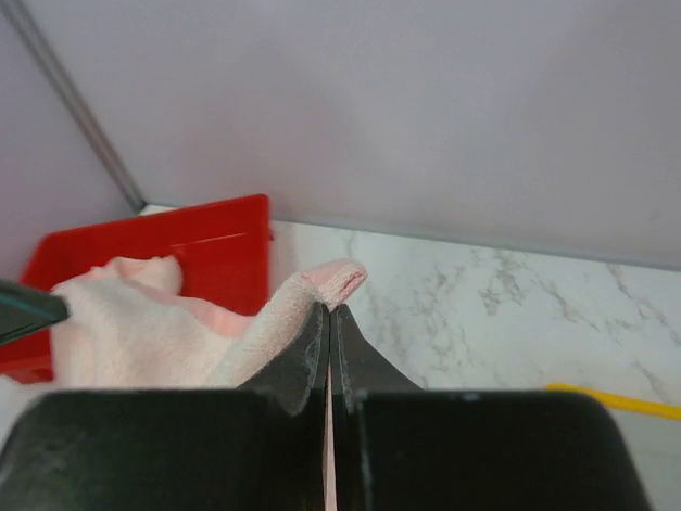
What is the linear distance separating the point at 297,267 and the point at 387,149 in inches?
10.02

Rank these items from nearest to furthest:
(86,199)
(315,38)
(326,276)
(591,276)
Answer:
(326,276)
(315,38)
(591,276)
(86,199)

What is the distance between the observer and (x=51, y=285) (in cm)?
76.0

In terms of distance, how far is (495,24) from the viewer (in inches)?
19.11

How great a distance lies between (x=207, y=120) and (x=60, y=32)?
0.273 metres

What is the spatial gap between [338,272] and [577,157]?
0.555 meters

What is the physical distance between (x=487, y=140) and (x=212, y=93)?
1.427ft

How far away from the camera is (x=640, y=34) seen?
0.452 meters

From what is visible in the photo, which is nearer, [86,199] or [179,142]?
[179,142]

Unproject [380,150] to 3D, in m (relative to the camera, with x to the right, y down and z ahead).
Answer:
(0.063, -0.164, 0.662)

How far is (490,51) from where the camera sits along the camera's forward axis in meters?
0.509

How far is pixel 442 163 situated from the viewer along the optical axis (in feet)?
2.121

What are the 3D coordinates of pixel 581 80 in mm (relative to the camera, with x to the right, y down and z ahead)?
(286, -208, 502)

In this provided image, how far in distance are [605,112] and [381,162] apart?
0.306 meters

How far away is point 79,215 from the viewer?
0.850 metres

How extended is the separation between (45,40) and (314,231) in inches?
22.12

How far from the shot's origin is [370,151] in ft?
2.198

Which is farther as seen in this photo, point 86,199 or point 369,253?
point 86,199

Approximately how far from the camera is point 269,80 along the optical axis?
0.633 metres

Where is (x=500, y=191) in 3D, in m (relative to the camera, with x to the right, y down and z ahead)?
(0.245, -0.098, 0.651)

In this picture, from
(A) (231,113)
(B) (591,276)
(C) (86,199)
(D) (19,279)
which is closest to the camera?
(B) (591,276)

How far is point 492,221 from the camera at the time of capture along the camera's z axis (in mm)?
698

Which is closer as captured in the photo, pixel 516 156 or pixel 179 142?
pixel 516 156
